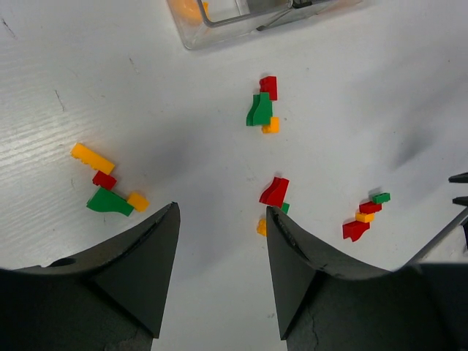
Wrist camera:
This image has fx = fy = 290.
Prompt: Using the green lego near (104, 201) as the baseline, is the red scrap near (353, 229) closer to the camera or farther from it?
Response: Farther

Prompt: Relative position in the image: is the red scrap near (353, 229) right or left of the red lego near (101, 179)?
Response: Right

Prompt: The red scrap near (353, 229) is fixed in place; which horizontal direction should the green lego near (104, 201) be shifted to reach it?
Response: Right

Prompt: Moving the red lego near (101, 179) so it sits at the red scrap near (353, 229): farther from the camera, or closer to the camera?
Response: Farther

